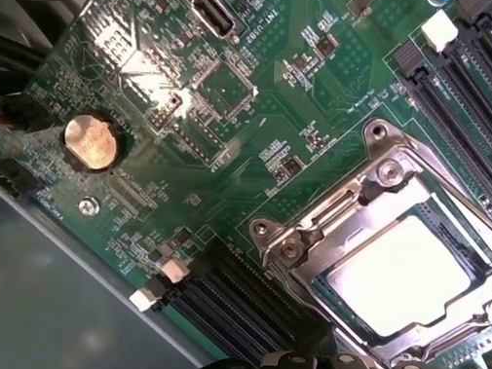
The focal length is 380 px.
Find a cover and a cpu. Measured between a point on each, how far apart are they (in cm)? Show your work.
Cover: pixel (354, 210), depth ≈ 13.5 cm
Cpu: pixel (401, 275), depth ≈ 14.2 cm
Offset across the image ≈ 3.0 cm
Depth offset = 14.2 − 13.5 = 0.7 cm
Distance = √(offset across the image² + depth offset²) = √(3.0² + 0.7²) = 3.1 cm
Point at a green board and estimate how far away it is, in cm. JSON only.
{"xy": [260, 113], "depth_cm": 13.2}
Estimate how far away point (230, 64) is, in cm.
12.7
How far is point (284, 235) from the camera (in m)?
0.144
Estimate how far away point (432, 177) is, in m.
0.130
